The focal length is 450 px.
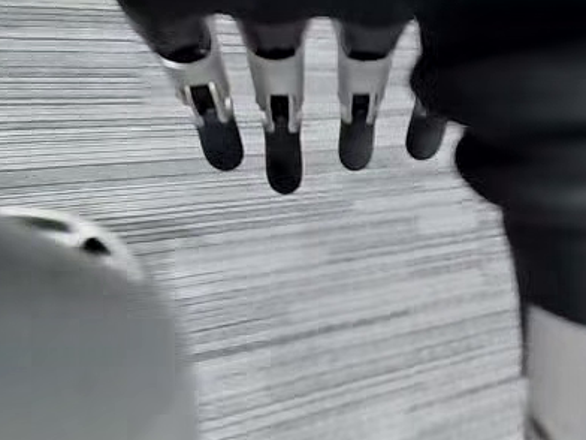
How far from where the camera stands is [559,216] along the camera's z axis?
0.04 m

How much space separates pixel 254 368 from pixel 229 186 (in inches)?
9.29

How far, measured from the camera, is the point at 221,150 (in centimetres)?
16.0

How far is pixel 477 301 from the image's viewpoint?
0.68m

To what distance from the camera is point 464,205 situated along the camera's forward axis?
70.3cm

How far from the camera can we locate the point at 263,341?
575mm

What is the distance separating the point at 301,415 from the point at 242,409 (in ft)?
0.25

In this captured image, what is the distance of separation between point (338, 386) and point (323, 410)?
37mm

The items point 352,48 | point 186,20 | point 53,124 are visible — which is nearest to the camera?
point 186,20

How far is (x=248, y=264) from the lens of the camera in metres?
0.59

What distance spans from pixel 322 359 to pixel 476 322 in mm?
259

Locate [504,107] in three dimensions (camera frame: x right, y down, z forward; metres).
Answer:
(0.021, -0.011, 0.045)

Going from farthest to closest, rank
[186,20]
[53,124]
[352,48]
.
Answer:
[53,124] > [352,48] > [186,20]

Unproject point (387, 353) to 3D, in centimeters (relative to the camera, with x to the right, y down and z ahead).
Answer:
(13.5, 19.0, 62.1)

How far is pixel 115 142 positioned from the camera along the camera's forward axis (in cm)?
57.4

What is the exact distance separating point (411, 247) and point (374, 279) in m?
0.08

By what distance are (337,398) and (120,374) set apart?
46.6 centimetres

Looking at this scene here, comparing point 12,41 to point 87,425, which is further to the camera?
point 12,41

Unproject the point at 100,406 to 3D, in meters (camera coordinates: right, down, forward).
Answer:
(-0.067, 0.065, 0.160)

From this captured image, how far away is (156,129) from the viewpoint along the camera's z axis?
0.59 m

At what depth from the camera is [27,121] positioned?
1.818 ft

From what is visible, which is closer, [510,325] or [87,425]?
[87,425]
